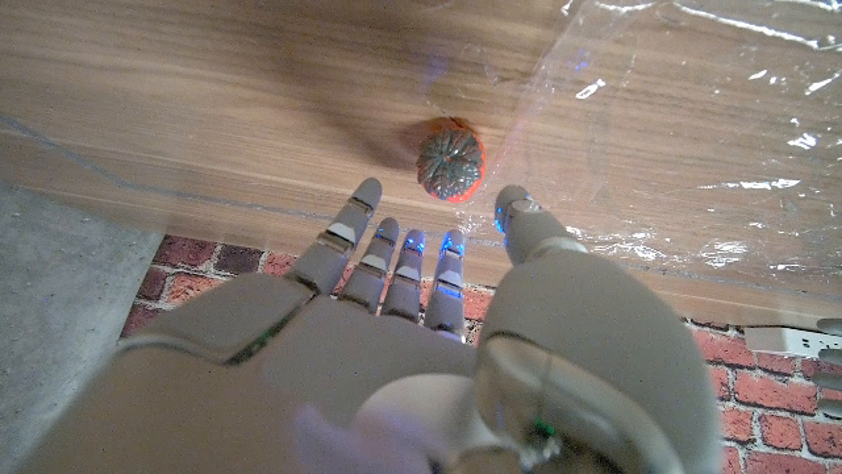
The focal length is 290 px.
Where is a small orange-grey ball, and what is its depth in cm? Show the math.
Pixel: (450, 158)
Endpoints: (425, 189), (478, 136)
Size in pixels = sqrt((478 - 425)^2 + (189 - 136)^2) = 75 px
Physical size: about 4.1 cm
Distance = focal length * physical size / size in pixels = 290 * 4.1 / 75 = 15.9 cm
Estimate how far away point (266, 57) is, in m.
0.146
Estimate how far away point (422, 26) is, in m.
0.121
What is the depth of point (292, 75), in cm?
15.5
